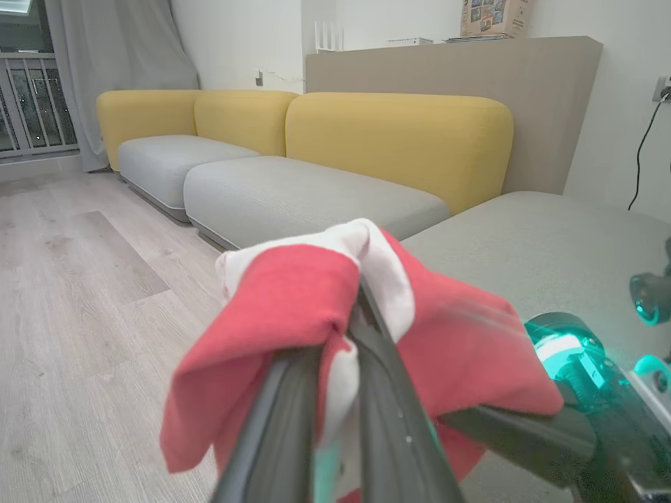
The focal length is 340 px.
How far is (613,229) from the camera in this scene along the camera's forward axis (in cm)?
90.0

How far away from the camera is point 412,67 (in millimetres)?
1558

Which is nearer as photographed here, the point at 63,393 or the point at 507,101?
the point at 63,393

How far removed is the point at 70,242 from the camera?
64.64 inches

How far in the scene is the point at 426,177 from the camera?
132.3 centimetres

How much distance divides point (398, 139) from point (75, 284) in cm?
137.3

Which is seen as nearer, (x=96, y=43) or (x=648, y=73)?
(x=648, y=73)

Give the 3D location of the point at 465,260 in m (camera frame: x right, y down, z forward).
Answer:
(0.271, 0.018, 0.710)

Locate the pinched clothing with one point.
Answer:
(291,307)

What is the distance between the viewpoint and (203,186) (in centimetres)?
150.1

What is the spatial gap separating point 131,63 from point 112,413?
9.908 feet

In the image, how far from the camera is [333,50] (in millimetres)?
2139

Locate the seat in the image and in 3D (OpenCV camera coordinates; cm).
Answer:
(551,238), at (53.4, -3.2, 82.6)

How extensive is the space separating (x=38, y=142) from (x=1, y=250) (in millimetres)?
1893

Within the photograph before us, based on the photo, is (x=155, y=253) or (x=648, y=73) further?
(x=155, y=253)

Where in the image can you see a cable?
(638, 158)

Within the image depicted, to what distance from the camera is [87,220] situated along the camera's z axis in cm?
189.3

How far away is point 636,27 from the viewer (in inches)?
43.38

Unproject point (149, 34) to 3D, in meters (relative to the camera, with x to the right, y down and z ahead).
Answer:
(-1.582, -1.849, 2.829)

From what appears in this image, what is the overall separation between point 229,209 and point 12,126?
2762mm
